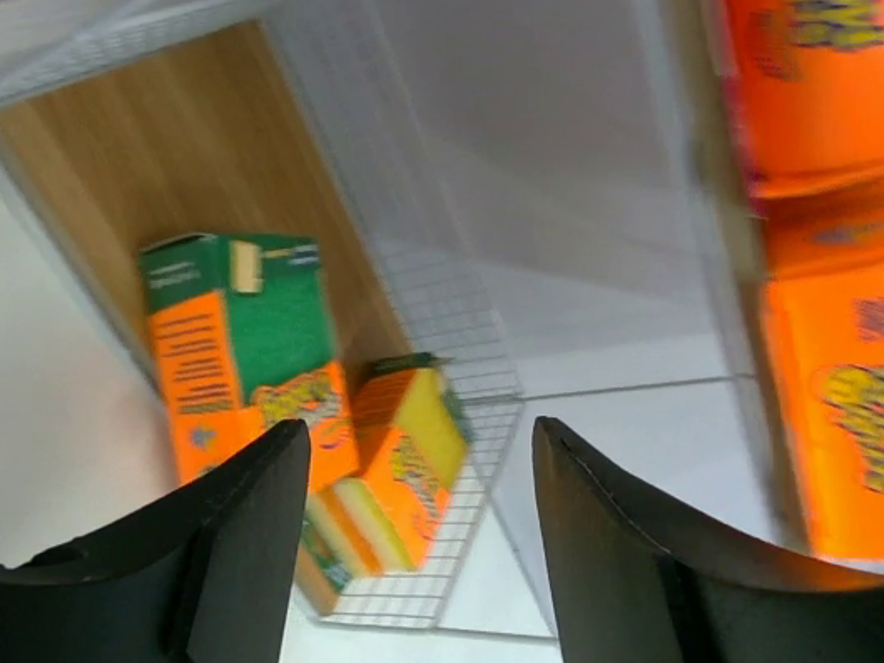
Prompt: Would the wooden board at [184, 141] be cut away before the middle if you cropped the photo bit by bit from its left side?
Response: Yes.

Prompt: Relative to the orange cardboard sponge pack at [853, 254], is steering to the left a move toward or away from it?
Response: Away from.

Prompt: Sweeping the gripper from the image's right edge toward its left edge, which object does it meet first, the orange cardboard sponge pack at [853, 254] or the Sponge Daddy pack at [241, 326]?
Response: The orange cardboard sponge pack.

Prompt: Measuring sideways from the wooden board at [184, 141], which edge of the frame, right or left, could a ruler reach in the shortest distance?
Response: Left.

Prompt: With a depth crop keeping only points closer than some threshold, which of the orange cardboard sponge pack at [853, 254] or the Sponge Daddy pack at [241, 326] could be kept while the other is removed?
Response: The orange cardboard sponge pack.

